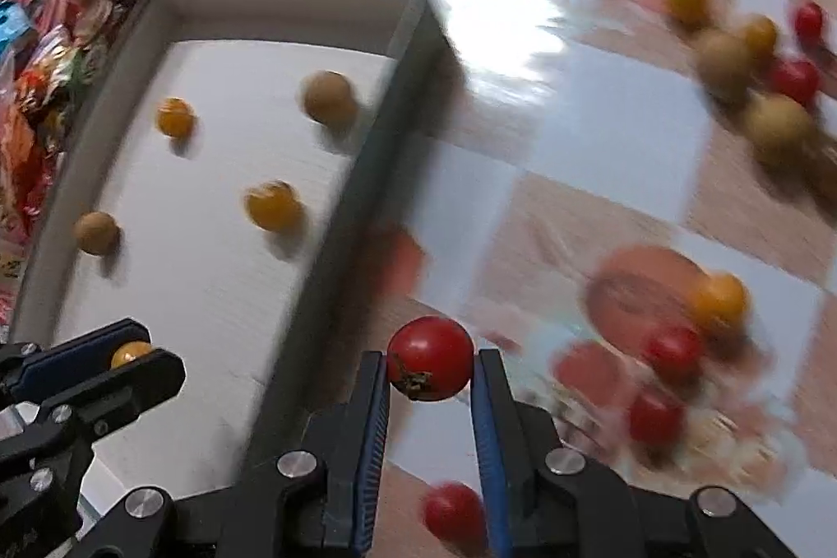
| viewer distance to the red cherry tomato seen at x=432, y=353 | 0.113 m. |
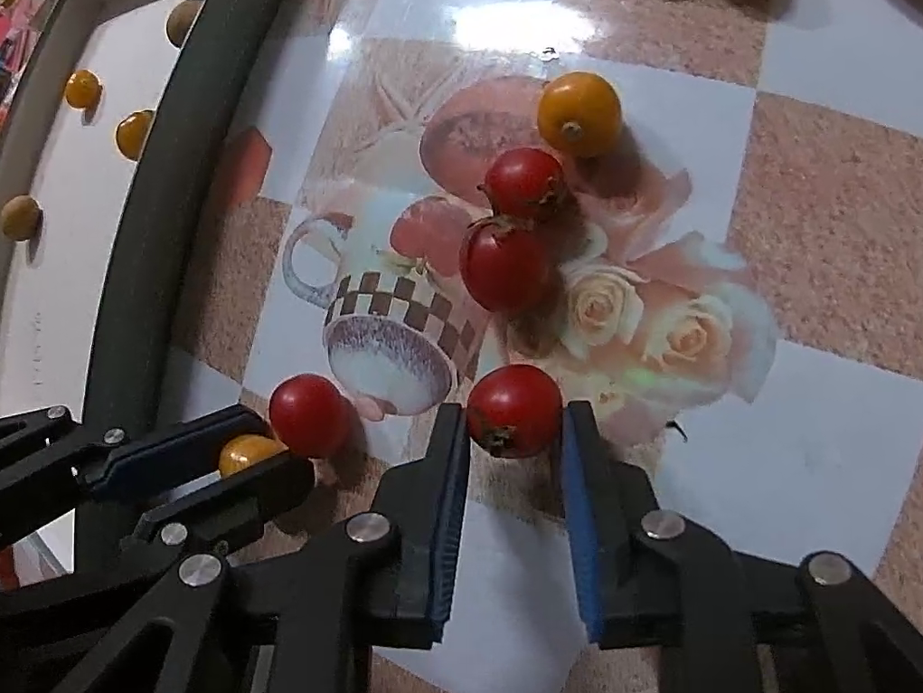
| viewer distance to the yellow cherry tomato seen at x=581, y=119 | 0.129 m. |
